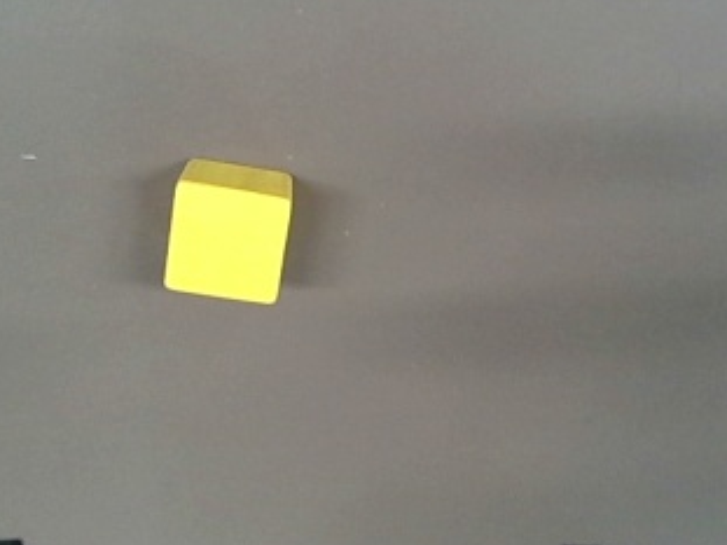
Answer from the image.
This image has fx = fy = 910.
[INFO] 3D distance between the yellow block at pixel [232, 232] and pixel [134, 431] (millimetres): 142
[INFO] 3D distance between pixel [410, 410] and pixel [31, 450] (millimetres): 195
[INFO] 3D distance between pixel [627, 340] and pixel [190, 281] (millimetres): 226
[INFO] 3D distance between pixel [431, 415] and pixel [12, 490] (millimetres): 221
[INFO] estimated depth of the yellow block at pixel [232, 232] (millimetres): 385
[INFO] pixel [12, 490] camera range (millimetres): 472
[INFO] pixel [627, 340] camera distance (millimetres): 468
